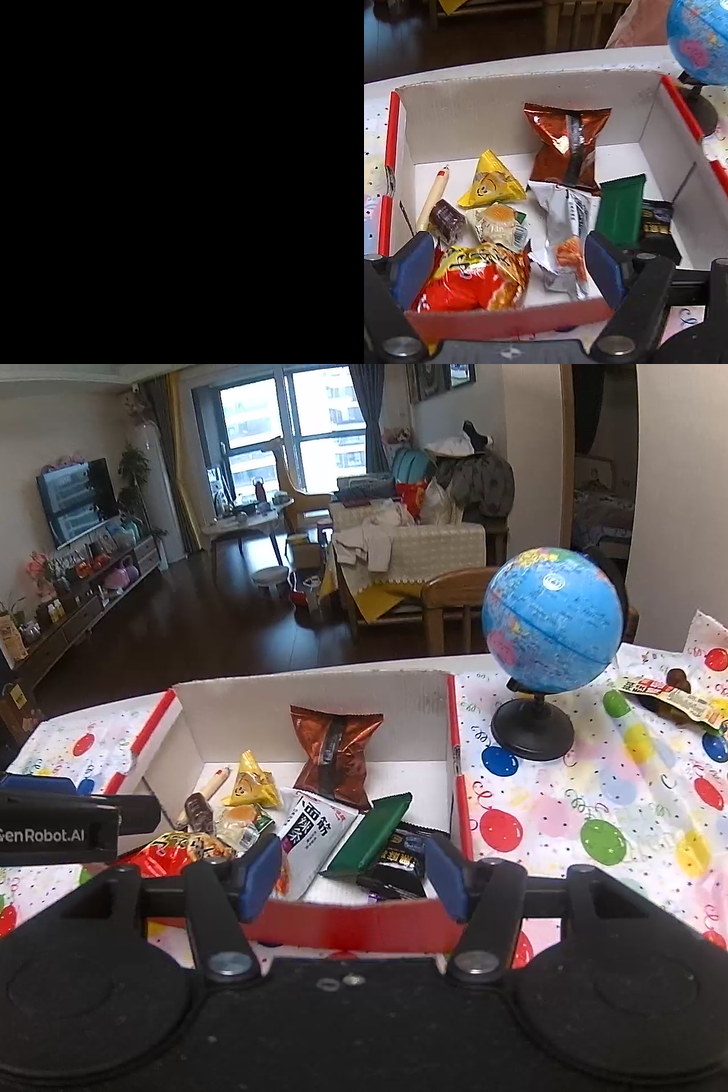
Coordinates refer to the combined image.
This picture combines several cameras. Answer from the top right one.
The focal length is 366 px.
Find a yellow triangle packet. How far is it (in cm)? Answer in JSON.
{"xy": [492, 187], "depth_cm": 35.9}
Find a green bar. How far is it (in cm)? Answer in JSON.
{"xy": [621, 212], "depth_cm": 34.5}
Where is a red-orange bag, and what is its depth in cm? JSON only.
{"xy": [480, 280], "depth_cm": 25.3}
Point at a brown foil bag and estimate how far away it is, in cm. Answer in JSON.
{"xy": [568, 143], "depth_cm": 35.6}
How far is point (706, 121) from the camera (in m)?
0.47
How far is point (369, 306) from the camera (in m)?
0.07
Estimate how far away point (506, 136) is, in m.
0.40
